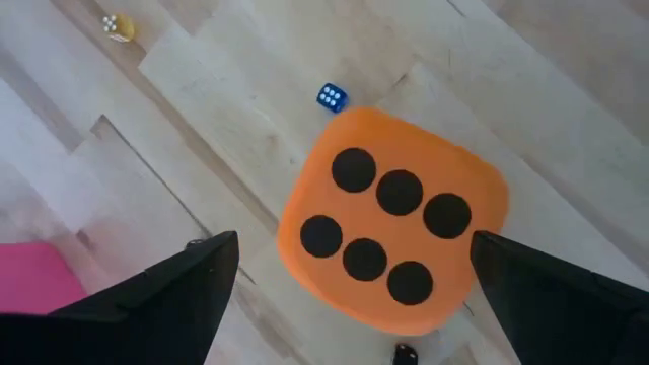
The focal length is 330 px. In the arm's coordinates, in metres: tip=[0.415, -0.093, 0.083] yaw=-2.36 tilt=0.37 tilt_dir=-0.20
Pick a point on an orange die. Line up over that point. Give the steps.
Orange die: at (393, 235)
Going straight down, the gripper lands at: (362, 234)
Error right in the image ≈ 0.012 m
Error up in the image ≈ -0.001 m
Image right, in the arm's axes = (cos(yaw), sin(yaw)) = (cos(-2.36), sin(-2.36)) = (-0.710, -0.704)
Image up, in the arm's axes = (-sin(yaw), cos(yaw)) = (0.704, -0.710)
Move = error right · image right + error up · image up = 0.012 · (-0.710, -0.704) + (-0.001) · (0.704, -0.710) = (-0.009, -0.008) m
New position = tip + move = (0.415, -0.093) + (-0.009, -0.008) = (0.406, -0.101) m
Distance to move = √((-0.009)² + (-0.008)²) = 0.012 m
Lined up to begin with (within 0.02 m)? 0.012 < 0.02, so yes
